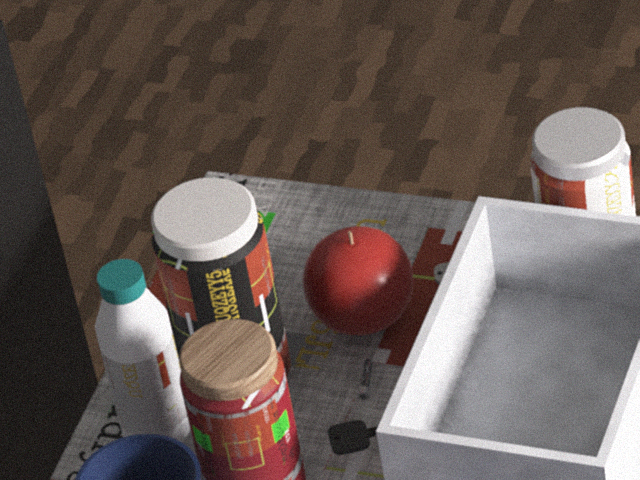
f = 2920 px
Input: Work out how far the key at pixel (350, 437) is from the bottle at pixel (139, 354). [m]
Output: Looks like 0.16 m.
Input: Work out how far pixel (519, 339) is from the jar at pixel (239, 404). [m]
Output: Looks like 0.25 m.
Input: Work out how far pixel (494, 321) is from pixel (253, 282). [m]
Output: Looks like 0.19 m.
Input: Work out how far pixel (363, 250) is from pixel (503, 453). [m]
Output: Looks like 0.23 m.
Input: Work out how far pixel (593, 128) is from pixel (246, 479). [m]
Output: Looks like 0.34 m.
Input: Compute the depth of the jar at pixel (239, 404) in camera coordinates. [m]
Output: Roughly 1.83 m from the viewpoint.
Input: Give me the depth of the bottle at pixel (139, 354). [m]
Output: I'd say 1.91 m.
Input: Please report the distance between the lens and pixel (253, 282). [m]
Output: Its depth is about 1.92 m.
